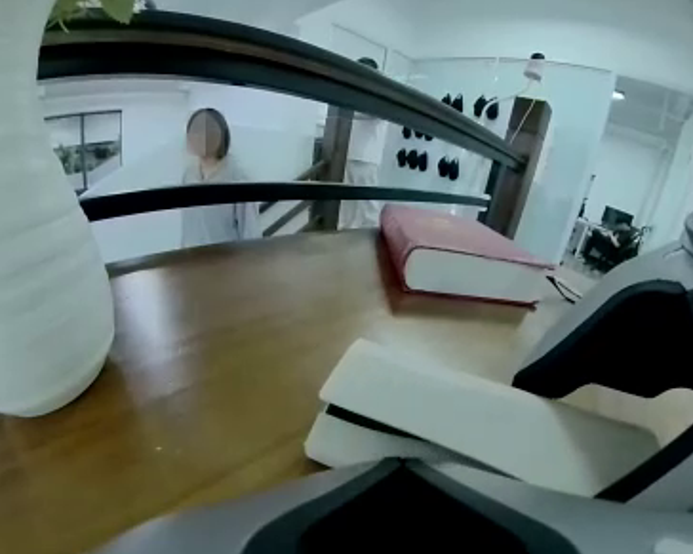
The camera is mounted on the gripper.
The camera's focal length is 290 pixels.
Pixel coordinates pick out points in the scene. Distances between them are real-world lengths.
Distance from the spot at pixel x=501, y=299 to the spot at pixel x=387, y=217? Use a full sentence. The straight-line distance between the spot at pixel x=387, y=217 and the spot at pixel x=501, y=299 is 22.0 centimetres.
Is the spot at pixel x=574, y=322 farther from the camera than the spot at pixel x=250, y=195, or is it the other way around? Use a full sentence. Comparing how far the spot at pixel x=574, y=322 and the spot at pixel x=250, y=195 are from the camera, the farther is the spot at pixel x=250, y=195.
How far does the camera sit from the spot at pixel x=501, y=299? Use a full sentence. From the viewpoint of this photo, the spot at pixel x=501, y=299 is 28.8 centimetres away.
